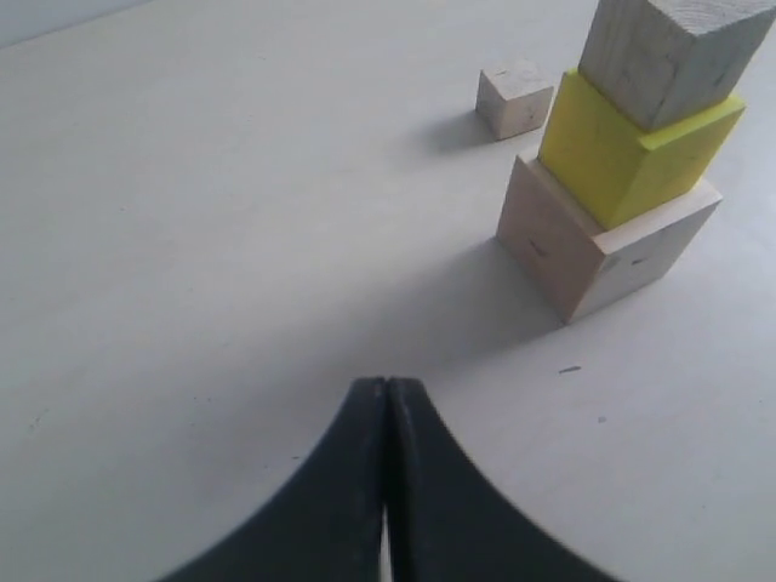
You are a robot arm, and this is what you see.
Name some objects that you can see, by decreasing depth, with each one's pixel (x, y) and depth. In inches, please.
- wooden block: [514, 100]; 16.8 in
- wooden block: [582, 268]; 12.9 in
- yellow block: [618, 171]; 11.1 in
- wooden block: [662, 63]; 9.5 in

